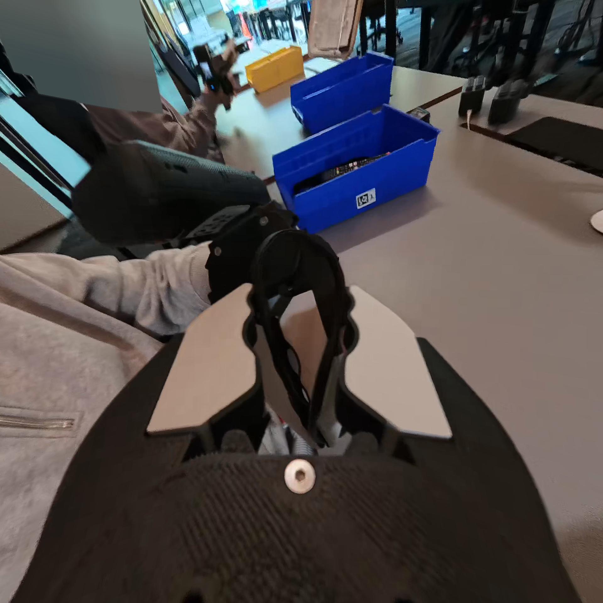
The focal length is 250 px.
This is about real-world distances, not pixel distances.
Between point (458, 257) and point (563, 26), the distance is 351.2 cm.
Point (458, 257) appears at a camera distance of 40.2 cm.
Measured in 3D, the distance from point (400, 40) to point (42, 176) is 500.0 cm.
